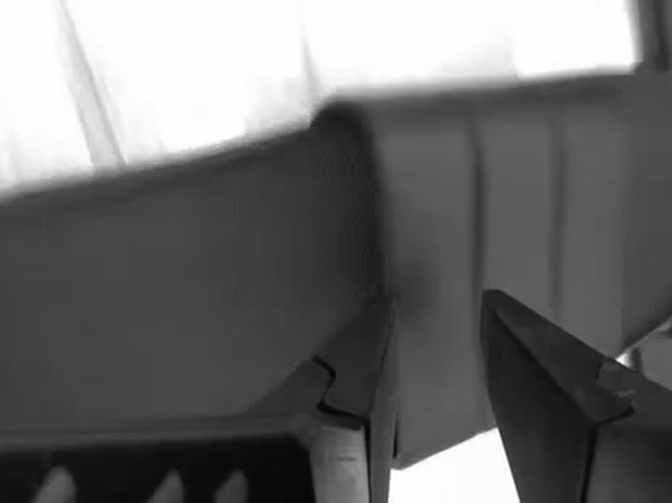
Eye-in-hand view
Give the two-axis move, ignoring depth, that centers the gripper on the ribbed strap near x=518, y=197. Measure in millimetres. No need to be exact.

right 27 mm, up 8 mm

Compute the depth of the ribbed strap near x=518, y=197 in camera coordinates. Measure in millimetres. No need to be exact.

155 mm

